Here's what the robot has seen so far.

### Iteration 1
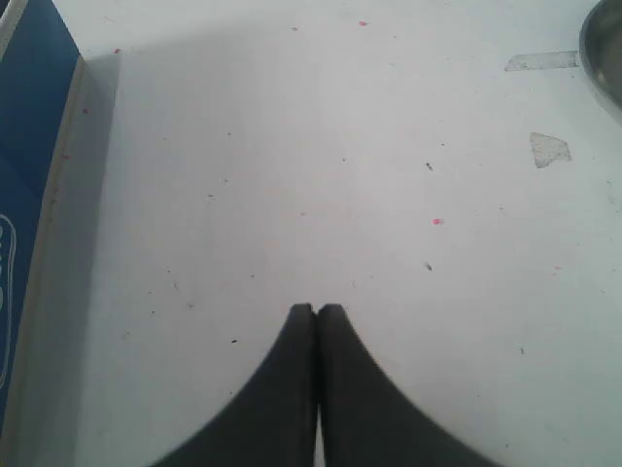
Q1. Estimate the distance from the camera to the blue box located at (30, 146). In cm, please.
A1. 31.2


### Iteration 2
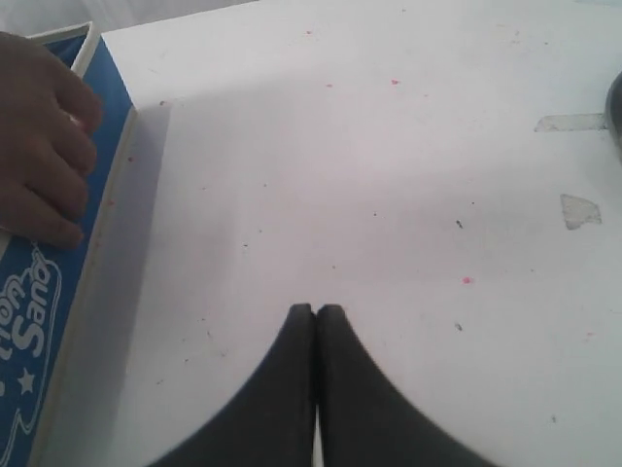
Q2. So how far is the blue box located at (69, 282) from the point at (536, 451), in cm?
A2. 26.8

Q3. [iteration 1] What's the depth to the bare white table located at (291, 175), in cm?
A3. 30.4

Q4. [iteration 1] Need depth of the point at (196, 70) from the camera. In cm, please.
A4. 39.4

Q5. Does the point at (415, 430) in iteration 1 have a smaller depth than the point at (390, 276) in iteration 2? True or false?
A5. true

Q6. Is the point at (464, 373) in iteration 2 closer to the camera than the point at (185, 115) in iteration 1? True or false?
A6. true

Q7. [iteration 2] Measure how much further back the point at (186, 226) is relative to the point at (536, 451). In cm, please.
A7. 13.0

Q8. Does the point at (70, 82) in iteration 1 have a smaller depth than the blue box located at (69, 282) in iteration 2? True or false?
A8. false

